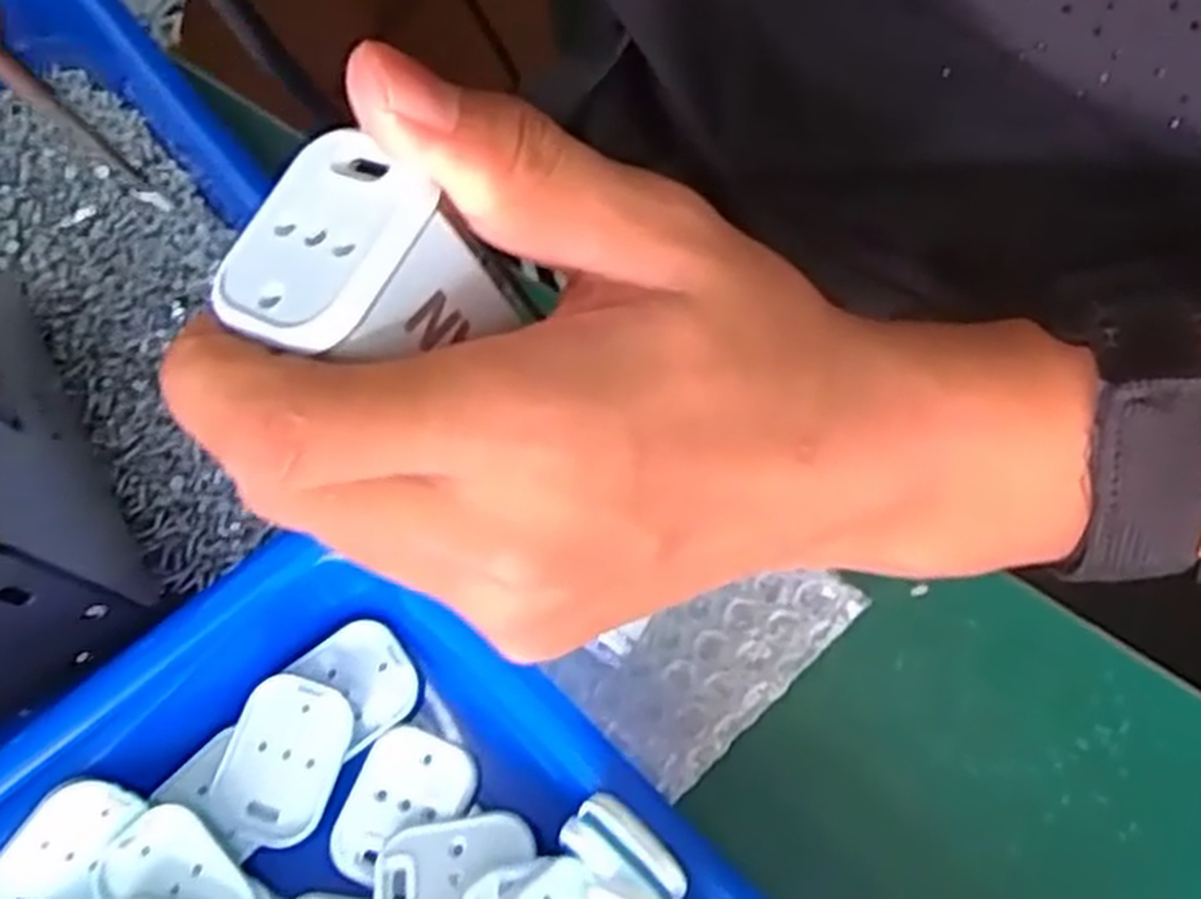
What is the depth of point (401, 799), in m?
0.276
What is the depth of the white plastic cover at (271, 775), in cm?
28.3
